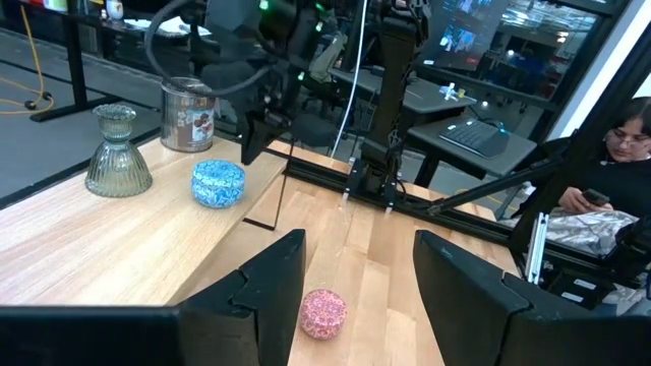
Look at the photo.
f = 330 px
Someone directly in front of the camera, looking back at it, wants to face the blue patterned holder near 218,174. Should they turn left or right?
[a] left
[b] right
b
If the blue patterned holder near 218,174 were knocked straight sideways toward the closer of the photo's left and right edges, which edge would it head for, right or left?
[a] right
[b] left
b
